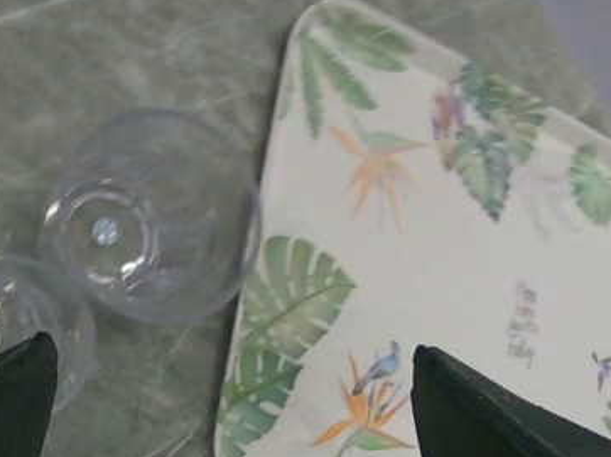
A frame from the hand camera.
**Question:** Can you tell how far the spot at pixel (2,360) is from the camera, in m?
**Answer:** Roughly 0.12 metres.

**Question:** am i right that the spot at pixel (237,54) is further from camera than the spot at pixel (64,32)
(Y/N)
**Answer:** Y.

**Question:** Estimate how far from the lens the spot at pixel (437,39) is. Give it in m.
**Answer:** Roughly 0.47 metres.

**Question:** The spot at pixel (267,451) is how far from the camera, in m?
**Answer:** Roughly 0.36 metres.

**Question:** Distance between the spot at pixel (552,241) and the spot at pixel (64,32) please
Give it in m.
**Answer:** Roughly 0.37 metres.

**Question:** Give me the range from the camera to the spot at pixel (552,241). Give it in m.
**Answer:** Roughly 0.51 metres.

